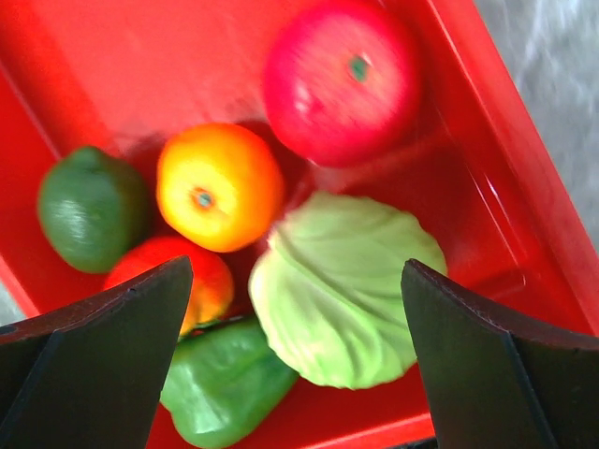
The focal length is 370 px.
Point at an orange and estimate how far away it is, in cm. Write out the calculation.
Position in the image: (221, 186)
Edges: (220, 123), (220, 252)
Apparent size = 252 − 123 = 129 px
Actual size ≈ 7.2 cm
Distance = focal length × actual size ÷ apparent size = 370 × 7.2 ÷ 129 = 20.7 cm
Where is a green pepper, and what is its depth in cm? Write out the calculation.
Position in the image: (227, 379)
Edges: (189, 337), (255, 427)
Apparent size = √((255 − 189)² + (427 − 337)²) = 112 px
Actual size ≈ 6.7 cm
Distance = focal length × actual size ÷ apparent size = 370 × 6.7 ÷ 112 = 22.1 cm
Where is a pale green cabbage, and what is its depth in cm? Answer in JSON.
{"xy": [325, 284], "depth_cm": 16.5}
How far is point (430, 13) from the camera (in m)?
0.147
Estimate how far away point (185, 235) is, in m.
0.210
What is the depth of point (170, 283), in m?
0.130
